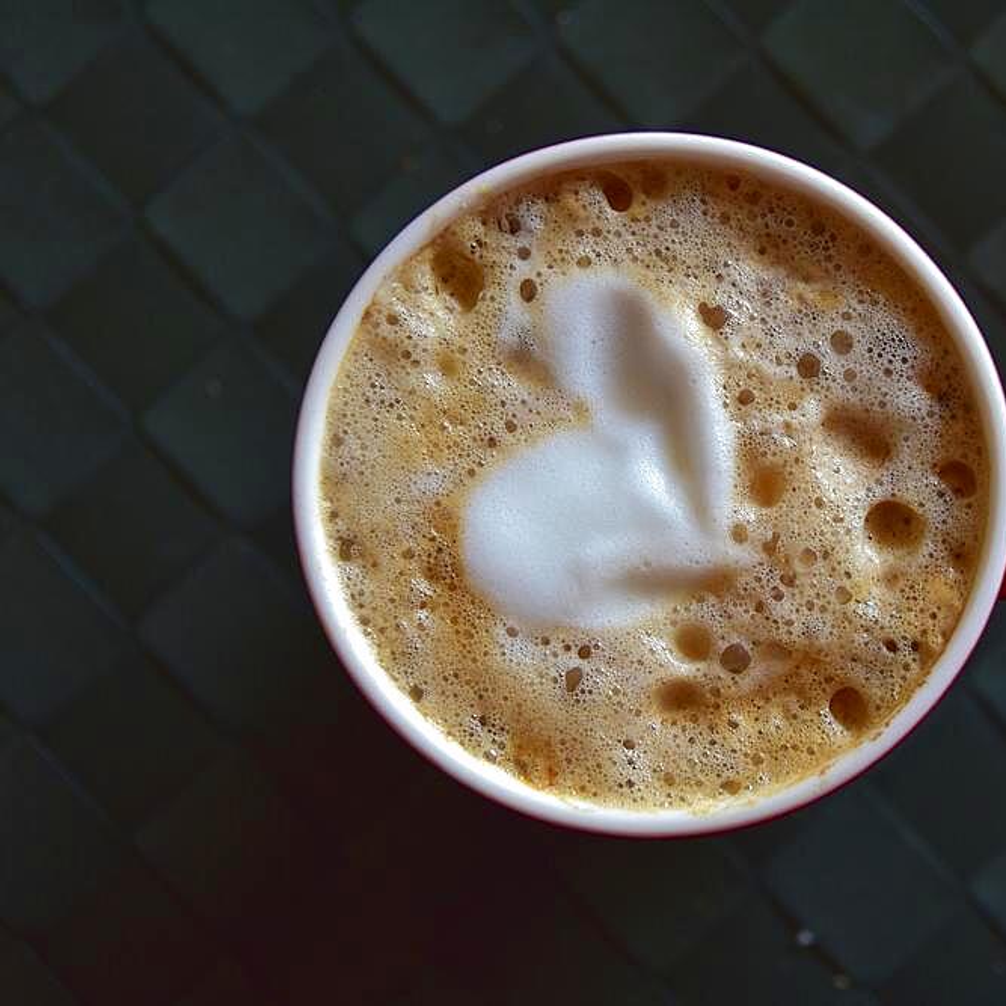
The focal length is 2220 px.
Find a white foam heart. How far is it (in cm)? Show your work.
Pixel: (610, 468)
Edges: (564, 622), (655, 299)
Apparent size = √((655 − 564)² + (622 − 299)²) = 336 px
True size ≈ 4.1 cm
Depth = focal length × true size ÷ apparent size = 2220 × 4.1 ÷ 336 = 27.1 cm
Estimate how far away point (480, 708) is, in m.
0.276
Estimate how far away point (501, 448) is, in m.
0.273
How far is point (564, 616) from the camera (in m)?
0.273
